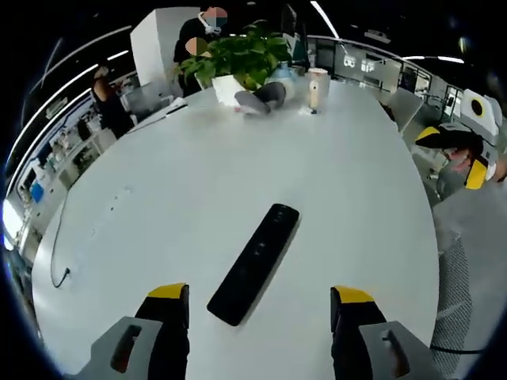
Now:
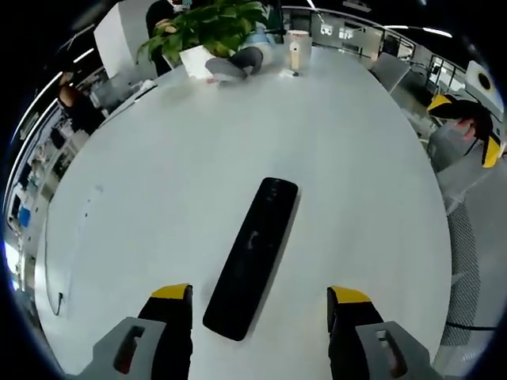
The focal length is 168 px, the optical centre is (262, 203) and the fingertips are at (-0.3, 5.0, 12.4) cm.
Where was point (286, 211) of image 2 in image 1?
[287, 231]
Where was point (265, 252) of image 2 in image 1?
[266, 261]
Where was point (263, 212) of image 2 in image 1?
[269, 229]
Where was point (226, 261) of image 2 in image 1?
[234, 264]
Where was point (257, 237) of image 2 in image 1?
[262, 247]
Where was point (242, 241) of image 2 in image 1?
[249, 249]
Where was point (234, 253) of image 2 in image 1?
[241, 259]
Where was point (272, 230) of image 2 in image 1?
[275, 244]
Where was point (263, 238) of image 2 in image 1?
[267, 249]
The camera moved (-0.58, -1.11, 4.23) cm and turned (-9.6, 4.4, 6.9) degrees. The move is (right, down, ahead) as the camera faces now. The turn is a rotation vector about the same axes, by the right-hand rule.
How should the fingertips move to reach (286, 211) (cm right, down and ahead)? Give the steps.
Same point in image 1: (287, 231)
Lens distortion: too large to triangulate
Estimated depth ≈ 15.2 cm
Right of the camera = (x - centre x) × depth / focal length = (286 - 262) × 15.2 / 168 = 2.2 cm
Down from the camera = (y - centre y) × depth / focal length = (211 - 203) × 15.2 / 168 = 0.7 cm
From the fingertips = (right, down, depth) - fingertips = (2.2, 0.7, 15.2) - (-0.3, 5.0, 12.4) = (2.5, -4.3, 2.8) cm
Between the fingers? no
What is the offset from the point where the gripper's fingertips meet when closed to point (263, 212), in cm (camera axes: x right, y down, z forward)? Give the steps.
Same point in image 1: (269, 229)
Lens distortion: small
Corrected for the turn = (269, 229) rotated by (9.6, -4.4, -6.9) degrees = (257, 200)
Shift in y = 200 - 212 = -12 px
Pixels from centre = 200 - 203 = -3 px
Depth = (focal length × move down - pixels from centre × move ahead) / shift = (168 × (-1.11) - (-3) × 4.23) / (-12) = (-186.48 - (-12.69)) / (-12) = -173.79 / (-12) = 14.5 cm
Right of the camera = (x - centre x) × depth / focal length = (263 - 262) × 14.5 / 168 = 0.1 cm
Down from the camera = (y - centre y) × depth / focal length = (212 - 203) × 14.5 / 168 = 0.8 cm
From the fingertips = (right, down, depth) - fingertips = (0.1, 0.8, 14.5) - (-0.3, 5.0, 12.4) = (0.4, -4.2, 2.1) cm
Between the fingers? no
